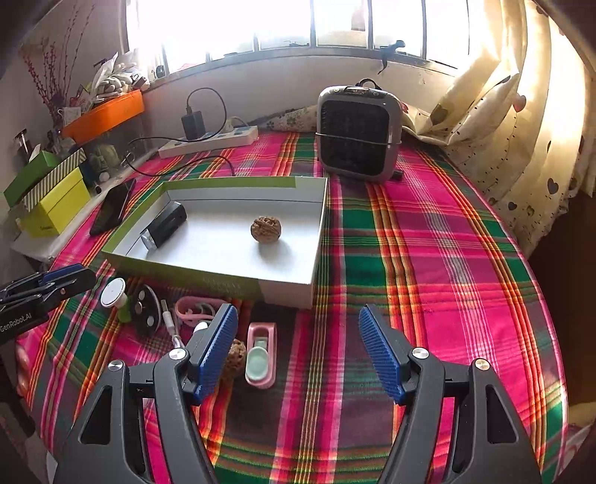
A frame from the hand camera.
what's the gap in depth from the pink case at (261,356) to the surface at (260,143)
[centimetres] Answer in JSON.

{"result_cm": 32.9}

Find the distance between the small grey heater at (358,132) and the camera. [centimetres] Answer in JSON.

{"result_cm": 26.4}

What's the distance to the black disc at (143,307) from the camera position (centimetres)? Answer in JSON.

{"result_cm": 16.6}

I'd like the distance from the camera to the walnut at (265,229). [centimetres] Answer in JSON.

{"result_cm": 22.0}

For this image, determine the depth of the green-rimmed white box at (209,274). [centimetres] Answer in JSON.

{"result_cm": 16.9}

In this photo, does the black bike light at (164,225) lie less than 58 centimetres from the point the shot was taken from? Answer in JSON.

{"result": true}

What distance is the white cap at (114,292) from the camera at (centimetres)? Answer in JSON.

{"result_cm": 16.1}

